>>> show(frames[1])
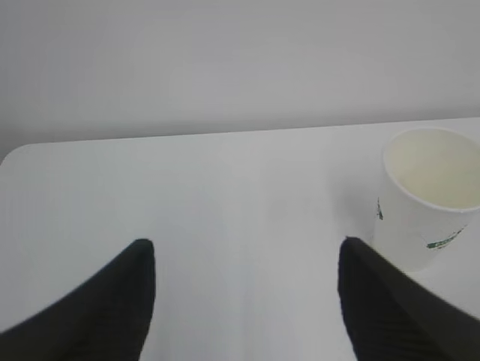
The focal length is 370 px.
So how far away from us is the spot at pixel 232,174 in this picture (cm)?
45
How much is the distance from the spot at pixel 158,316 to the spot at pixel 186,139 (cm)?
24
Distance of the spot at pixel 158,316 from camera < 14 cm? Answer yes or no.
no
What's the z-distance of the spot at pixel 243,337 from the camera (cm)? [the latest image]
32
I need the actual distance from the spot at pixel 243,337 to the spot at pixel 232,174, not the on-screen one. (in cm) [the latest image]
19
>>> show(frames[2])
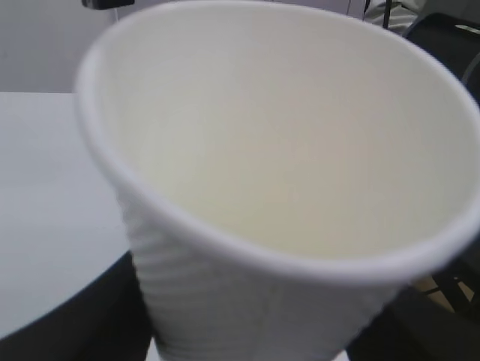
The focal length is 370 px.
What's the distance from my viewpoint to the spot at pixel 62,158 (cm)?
46
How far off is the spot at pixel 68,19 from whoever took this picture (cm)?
63
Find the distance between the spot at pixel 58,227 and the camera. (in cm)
37
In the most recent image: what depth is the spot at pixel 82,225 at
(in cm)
37
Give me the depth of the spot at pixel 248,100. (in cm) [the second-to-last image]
49
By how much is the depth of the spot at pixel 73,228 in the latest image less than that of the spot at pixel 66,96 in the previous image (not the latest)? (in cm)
11
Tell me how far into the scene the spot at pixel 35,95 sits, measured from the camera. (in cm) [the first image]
48
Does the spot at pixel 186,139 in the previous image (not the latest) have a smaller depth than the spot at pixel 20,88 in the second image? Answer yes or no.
yes
